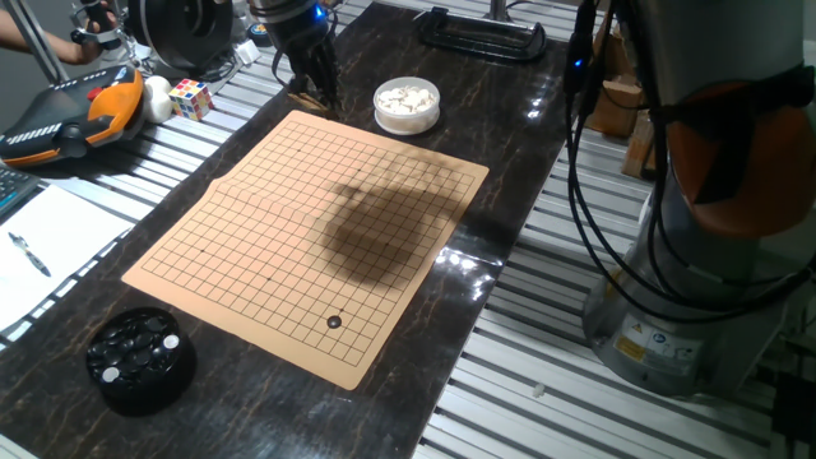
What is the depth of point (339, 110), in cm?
84.9
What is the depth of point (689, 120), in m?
0.490
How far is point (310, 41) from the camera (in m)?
0.725
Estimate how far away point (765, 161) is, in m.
0.469
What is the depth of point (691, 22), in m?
0.459
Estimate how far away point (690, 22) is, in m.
0.459
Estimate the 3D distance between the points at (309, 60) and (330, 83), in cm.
6.5
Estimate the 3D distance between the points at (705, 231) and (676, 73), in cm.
14.4
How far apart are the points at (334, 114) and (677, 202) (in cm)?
47.8
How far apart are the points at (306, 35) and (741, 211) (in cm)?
51.3
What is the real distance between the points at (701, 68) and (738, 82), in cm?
2.9
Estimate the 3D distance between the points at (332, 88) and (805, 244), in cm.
58.9
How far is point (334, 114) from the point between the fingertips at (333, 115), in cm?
1.9
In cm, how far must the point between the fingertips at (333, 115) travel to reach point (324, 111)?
2.9
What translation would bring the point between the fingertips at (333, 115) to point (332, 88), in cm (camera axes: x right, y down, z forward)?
0.2, -3.2, -2.6
